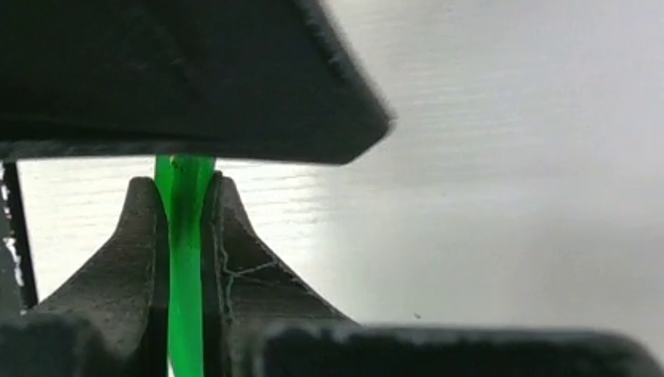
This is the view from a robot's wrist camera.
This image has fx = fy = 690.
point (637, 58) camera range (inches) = 10
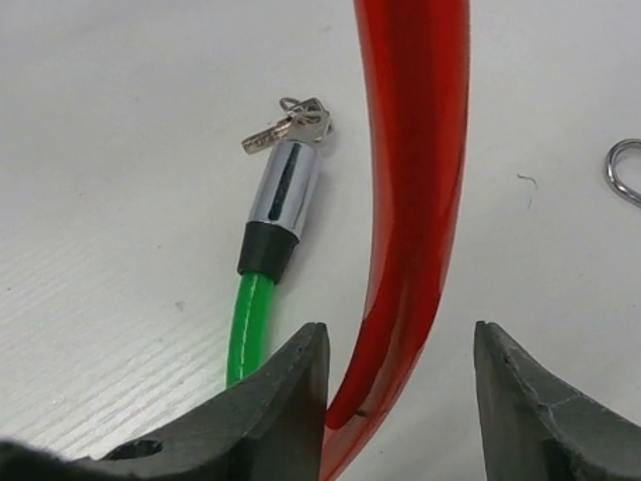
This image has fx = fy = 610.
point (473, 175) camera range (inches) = 11
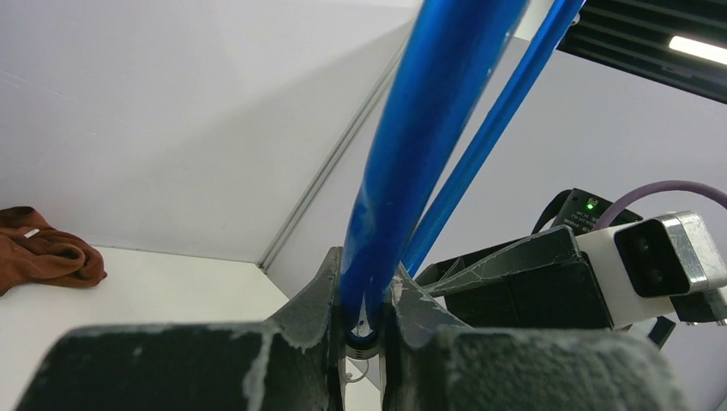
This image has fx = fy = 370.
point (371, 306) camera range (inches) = 3
